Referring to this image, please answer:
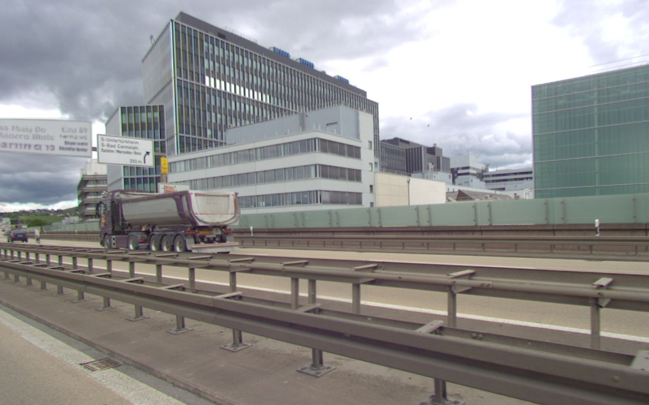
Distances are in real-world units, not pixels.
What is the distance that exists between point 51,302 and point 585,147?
4515 centimetres

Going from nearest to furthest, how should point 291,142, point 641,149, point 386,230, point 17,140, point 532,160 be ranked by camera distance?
point 386,230 < point 17,140 < point 641,149 < point 532,160 < point 291,142

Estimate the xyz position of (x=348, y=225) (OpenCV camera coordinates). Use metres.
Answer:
(1.37, 1.24, 24.34)

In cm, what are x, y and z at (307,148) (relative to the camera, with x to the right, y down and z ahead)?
(-244, -758, 6485)

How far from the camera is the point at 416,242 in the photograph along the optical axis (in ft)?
65.0

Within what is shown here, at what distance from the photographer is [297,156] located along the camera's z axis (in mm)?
65613

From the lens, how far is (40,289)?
10540 millimetres

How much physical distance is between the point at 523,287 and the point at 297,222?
78.8 feet

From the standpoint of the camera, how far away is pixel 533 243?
1626cm

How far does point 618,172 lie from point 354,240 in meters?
31.3

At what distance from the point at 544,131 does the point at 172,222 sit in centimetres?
3765

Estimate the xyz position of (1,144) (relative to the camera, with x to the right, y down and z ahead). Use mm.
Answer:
(-23233, -4020, 32956)

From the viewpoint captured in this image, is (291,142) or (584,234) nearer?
(584,234)

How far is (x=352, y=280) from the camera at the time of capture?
19.2ft

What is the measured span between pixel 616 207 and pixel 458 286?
1398 cm

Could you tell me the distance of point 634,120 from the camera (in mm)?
39365

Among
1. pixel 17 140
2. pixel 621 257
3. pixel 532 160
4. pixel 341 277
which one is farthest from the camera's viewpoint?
pixel 532 160

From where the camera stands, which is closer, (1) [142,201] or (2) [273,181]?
(1) [142,201]

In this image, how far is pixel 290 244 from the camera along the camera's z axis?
1097 inches

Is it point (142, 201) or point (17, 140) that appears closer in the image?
point (142, 201)

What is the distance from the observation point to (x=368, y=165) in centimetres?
7497

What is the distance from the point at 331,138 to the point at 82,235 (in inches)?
1393

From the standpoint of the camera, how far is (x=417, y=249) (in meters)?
20.6
